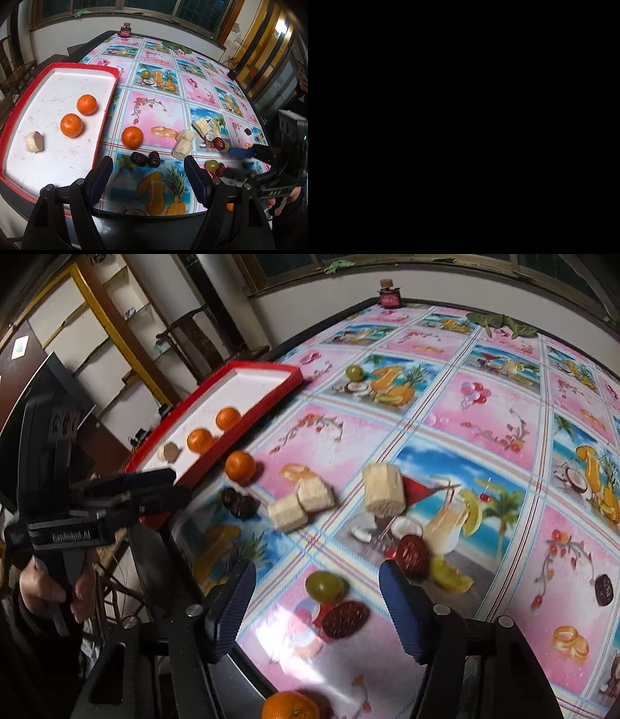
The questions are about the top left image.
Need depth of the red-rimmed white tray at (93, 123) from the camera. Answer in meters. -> 0.189 meters
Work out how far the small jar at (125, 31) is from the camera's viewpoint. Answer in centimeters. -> 46.7 centimeters
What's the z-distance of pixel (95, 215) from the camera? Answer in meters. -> 0.116 meters
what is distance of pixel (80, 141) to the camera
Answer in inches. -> 6.4 inches
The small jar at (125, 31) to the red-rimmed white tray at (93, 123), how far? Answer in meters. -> 0.568 meters
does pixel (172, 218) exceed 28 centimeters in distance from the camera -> no
